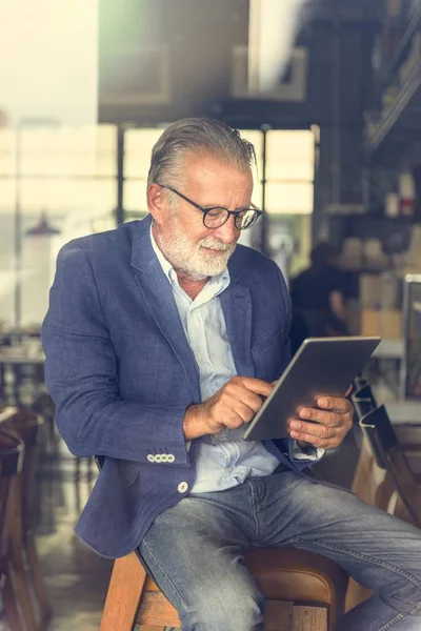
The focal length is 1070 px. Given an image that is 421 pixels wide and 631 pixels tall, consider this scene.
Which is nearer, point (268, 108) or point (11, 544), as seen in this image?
point (11, 544)

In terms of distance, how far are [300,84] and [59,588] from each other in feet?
8.77

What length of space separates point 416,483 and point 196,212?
3.72ft

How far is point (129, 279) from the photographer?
94.0 inches

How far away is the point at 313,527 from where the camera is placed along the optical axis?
2357 mm

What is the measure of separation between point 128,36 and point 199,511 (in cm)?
283

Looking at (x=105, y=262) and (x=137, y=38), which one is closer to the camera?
(x=105, y=262)

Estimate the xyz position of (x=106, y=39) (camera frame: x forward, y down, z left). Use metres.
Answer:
(4.53, -1.17, 0.44)

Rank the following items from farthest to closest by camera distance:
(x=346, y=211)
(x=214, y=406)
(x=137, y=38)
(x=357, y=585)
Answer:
(x=346, y=211) > (x=137, y=38) > (x=357, y=585) > (x=214, y=406)

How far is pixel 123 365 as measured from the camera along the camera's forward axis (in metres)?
2.35

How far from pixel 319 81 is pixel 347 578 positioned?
3.40 meters

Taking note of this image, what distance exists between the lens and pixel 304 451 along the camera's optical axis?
2477mm

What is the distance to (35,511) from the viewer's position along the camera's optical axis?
476 cm

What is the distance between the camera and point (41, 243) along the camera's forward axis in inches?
197

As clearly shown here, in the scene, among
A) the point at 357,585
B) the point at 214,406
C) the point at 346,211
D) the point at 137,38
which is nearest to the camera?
the point at 214,406

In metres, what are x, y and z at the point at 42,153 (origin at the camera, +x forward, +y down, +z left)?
(4.91, -0.75, 0.77)

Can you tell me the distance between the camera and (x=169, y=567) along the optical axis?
2.12 meters

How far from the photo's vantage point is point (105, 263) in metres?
2.38

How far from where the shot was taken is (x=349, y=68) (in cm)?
541

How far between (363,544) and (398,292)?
3674mm

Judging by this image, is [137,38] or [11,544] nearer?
[11,544]

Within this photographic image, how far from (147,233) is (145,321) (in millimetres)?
224

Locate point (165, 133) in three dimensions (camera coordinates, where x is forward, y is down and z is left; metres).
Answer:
(2.46, -0.42, 0.10)
